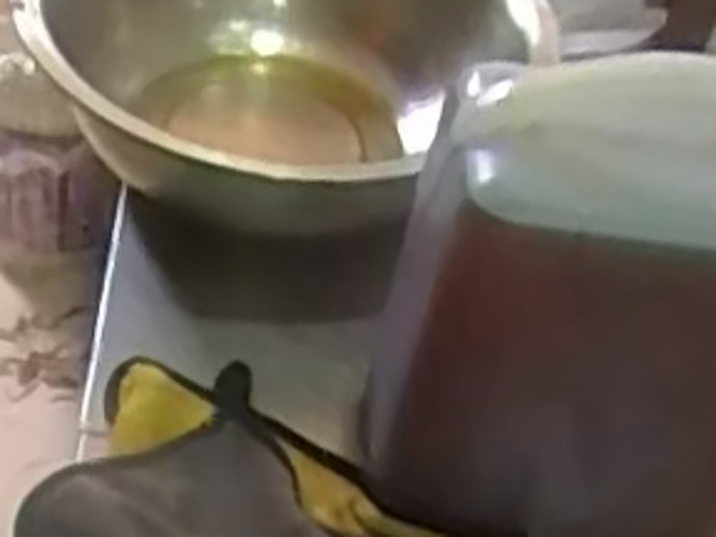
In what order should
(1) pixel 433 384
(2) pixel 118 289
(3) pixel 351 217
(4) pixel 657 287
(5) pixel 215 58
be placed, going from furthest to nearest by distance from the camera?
(5) pixel 215 58 > (2) pixel 118 289 > (3) pixel 351 217 > (1) pixel 433 384 > (4) pixel 657 287

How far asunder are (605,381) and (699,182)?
0.107m

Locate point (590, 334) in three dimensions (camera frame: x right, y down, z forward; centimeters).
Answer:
(10.6, 3.1, 68.7)

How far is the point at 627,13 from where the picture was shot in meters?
1.162

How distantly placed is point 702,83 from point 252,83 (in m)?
0.446

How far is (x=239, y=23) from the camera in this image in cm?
102.7

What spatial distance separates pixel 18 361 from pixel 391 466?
44.67 inches

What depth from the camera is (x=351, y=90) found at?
3.429ft

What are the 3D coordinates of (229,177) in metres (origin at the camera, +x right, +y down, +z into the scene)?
(-0.073, -0.052, 0.823)

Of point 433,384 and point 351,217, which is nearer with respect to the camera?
point 433,384

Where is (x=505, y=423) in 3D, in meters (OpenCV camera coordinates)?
(0.073, 0.078, 0.735)

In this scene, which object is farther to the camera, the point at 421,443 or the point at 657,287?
the point at 421,443

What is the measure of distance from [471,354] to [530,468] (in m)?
0.076

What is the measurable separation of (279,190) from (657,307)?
243 mm

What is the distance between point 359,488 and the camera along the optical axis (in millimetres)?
779

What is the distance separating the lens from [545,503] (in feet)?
2.494

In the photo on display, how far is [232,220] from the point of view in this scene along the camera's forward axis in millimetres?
864

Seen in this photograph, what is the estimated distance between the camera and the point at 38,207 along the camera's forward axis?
5.918 feet

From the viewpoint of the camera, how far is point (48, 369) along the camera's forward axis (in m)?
1.784

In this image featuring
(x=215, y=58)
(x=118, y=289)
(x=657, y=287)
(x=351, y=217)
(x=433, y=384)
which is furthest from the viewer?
(x=215, y=58)

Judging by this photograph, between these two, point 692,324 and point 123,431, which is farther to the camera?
point 123,431

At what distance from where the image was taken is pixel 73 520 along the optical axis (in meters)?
0.688

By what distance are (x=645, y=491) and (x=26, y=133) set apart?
1.126 m
